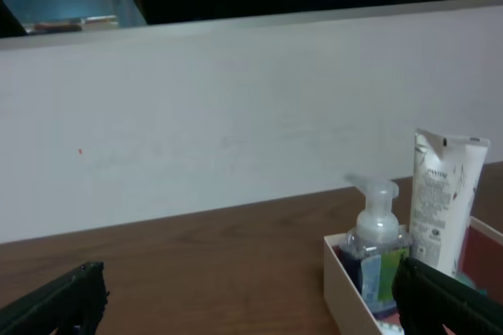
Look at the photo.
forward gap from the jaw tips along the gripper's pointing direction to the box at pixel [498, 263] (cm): 18.5
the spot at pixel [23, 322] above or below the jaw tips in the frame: below
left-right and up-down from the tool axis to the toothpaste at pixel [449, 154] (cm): right by 20.3 / down by 4.6
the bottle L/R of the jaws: right
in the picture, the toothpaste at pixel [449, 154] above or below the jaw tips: above
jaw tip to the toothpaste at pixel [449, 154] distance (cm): 29.0
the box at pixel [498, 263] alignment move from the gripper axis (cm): right by 28.7 / down by 17.2
